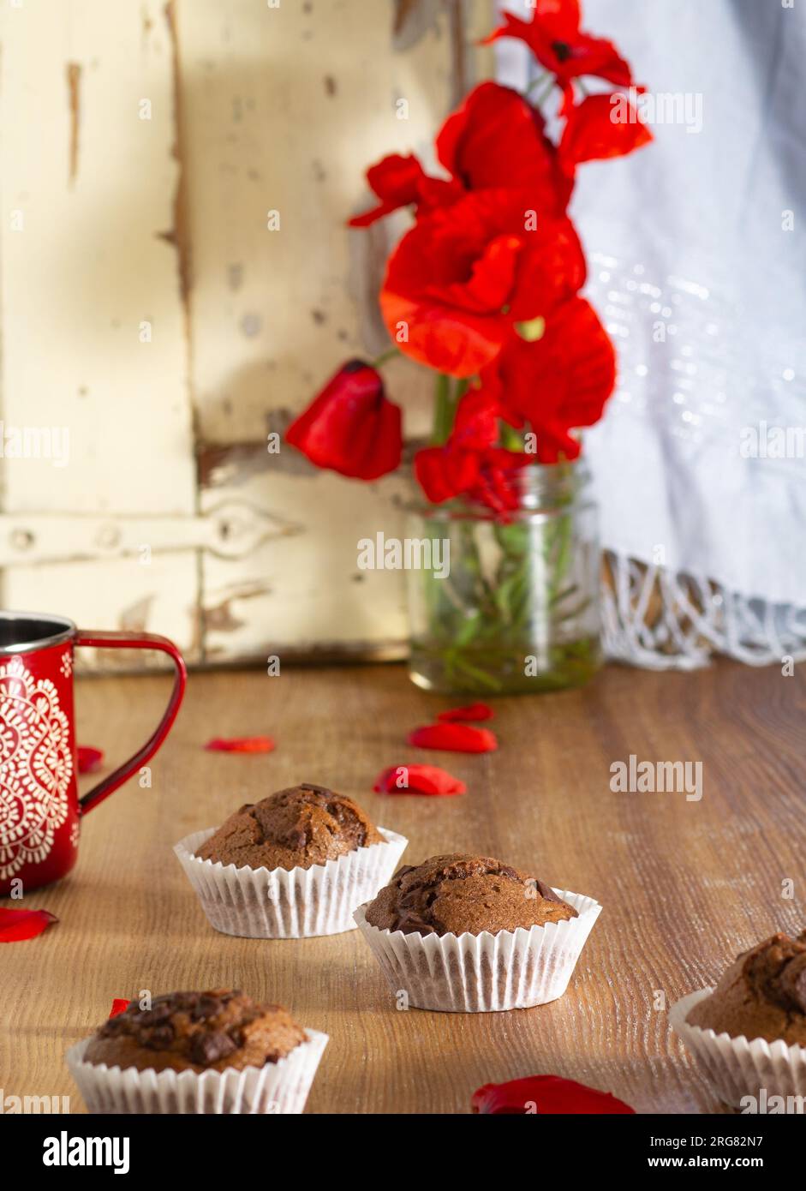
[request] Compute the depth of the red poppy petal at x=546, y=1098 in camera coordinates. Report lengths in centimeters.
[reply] Approx. 55.8 cm.
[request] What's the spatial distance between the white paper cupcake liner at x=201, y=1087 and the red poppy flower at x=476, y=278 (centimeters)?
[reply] Approx. 43.4 cm.
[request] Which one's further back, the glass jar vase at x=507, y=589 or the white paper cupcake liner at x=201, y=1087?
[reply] The glass jar vase.
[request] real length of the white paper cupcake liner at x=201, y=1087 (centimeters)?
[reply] Approx. 5.8 cm.
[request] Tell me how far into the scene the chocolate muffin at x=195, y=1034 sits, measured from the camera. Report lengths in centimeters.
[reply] Approx. 54.9 cm.
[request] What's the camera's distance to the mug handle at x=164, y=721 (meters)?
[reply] Approx. 0.733 m.
